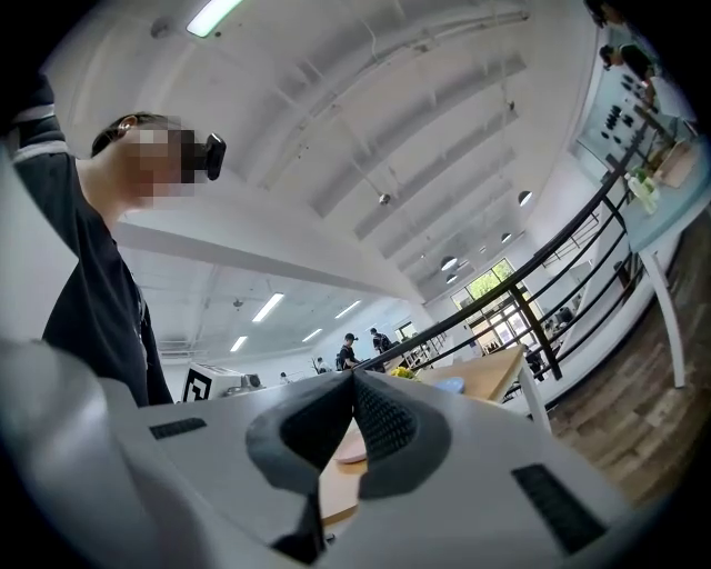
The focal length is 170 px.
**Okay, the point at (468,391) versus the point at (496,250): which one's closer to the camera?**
point at (468,391)

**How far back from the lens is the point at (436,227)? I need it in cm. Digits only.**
472

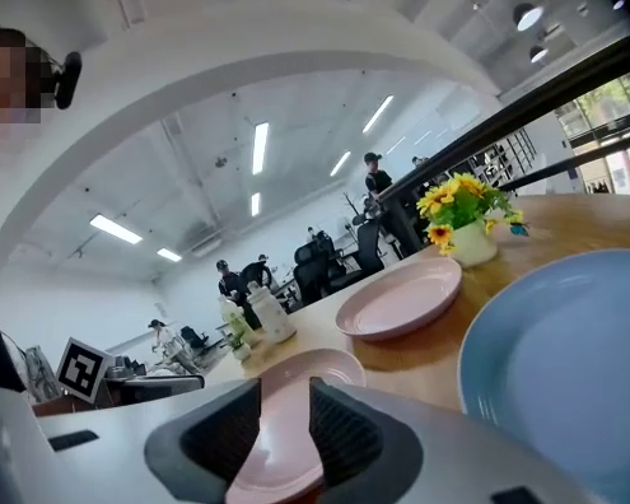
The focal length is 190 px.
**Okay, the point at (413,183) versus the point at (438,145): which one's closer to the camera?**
point at (413,183)

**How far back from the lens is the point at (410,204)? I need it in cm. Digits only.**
101

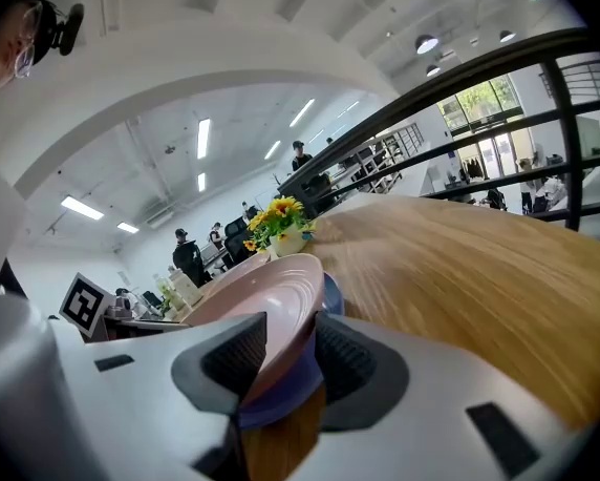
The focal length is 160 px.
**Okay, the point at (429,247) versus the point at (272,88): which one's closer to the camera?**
point at (429,247)

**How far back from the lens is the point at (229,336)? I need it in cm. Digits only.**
7

